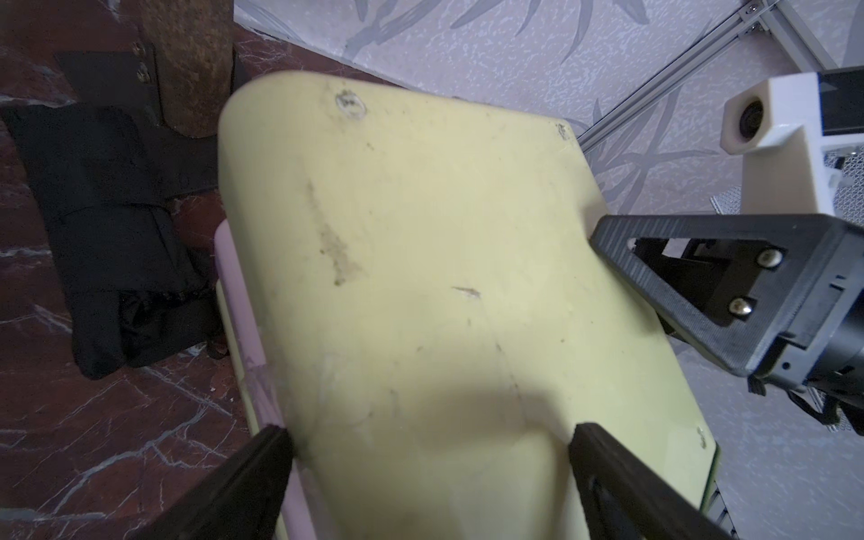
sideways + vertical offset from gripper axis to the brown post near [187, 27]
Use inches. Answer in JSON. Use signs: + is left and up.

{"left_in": 6.5, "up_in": 5.2}

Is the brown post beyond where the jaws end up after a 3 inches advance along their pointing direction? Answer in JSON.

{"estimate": true}

